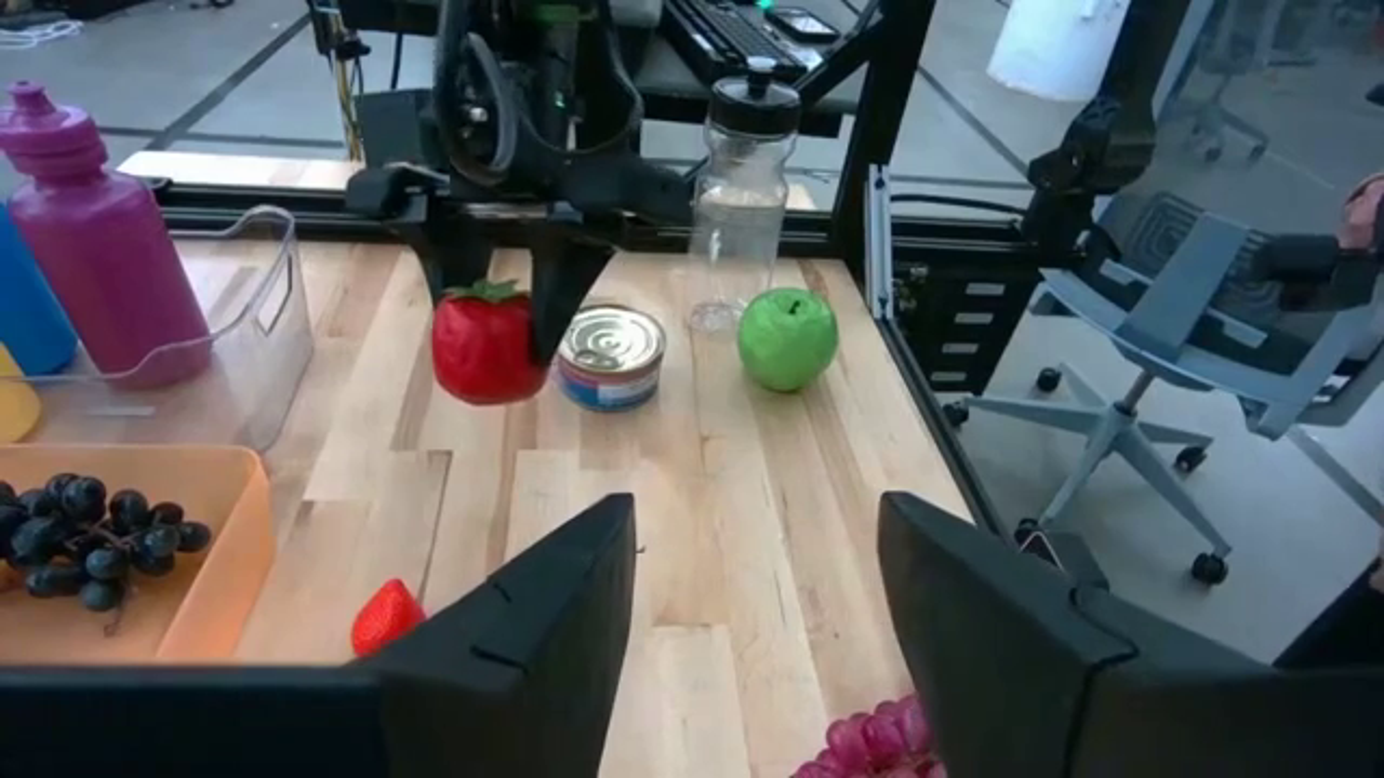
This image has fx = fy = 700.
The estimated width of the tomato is 49 millimetres.
